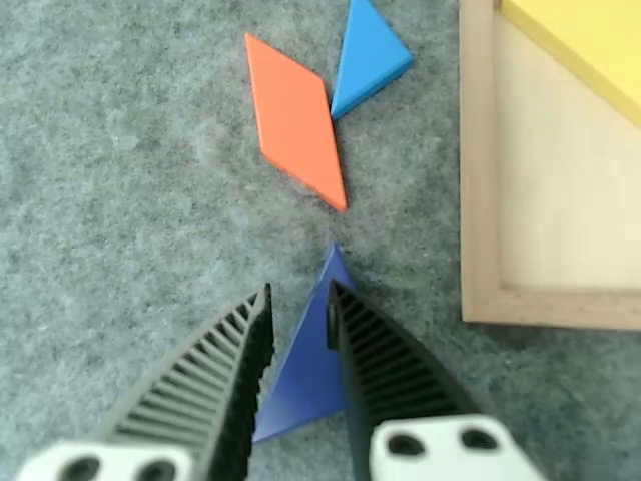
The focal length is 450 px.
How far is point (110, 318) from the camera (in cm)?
15.5
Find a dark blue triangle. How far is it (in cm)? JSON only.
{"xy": [305, 371], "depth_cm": 13.8}
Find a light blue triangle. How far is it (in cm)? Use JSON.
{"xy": [367, 55], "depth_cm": 15.7}
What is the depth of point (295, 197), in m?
0.158
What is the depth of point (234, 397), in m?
0.090
